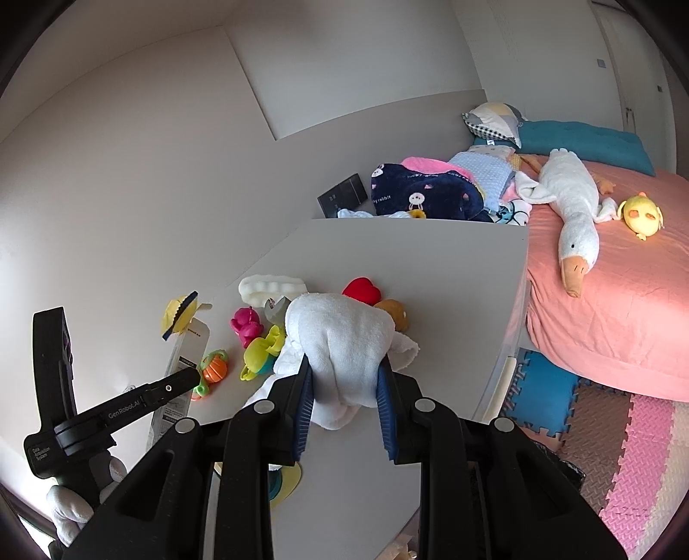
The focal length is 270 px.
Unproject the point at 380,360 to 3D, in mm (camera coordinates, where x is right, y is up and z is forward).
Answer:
(15, -30, 112)

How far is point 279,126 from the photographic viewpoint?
1.707 feet

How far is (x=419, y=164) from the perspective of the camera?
0.666 metres

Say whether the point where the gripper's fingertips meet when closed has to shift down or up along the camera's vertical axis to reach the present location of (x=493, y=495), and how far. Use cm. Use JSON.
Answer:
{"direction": "down", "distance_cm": 1.8}

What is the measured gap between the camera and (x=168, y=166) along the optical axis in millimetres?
371

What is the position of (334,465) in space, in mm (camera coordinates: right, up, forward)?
(-9, -142, 182)

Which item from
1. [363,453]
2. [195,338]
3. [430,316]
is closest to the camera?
[363,453]

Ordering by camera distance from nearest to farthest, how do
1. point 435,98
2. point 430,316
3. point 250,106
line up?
point 430,316
point 250,106
point 435,98

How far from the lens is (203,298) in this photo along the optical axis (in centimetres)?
48.0

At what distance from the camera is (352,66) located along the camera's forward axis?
2.064ft

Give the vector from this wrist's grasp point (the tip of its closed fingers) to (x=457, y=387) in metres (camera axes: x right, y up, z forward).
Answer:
(0.093, -0.045, 0.070)

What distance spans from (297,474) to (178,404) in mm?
120

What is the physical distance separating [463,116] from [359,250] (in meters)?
1.571

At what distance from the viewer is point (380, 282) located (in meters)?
0.346

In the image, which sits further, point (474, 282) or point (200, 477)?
point (474, 282)

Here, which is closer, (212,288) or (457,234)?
(457,234)

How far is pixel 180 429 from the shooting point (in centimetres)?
6.2

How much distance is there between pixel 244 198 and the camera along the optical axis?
1.664 ft

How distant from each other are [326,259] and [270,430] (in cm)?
39.2

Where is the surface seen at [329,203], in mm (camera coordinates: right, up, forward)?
(-42, 228, 671)

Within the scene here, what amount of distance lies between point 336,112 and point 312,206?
0.299 metres

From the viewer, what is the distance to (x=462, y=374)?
20.6cm

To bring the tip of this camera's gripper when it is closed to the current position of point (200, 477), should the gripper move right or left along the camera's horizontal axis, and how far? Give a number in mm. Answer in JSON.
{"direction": "left", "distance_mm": 43}

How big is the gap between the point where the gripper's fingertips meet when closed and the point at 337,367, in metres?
0.021

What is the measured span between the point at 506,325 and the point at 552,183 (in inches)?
35.08

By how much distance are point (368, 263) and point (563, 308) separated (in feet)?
2.094

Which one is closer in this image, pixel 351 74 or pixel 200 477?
pixel 200 477
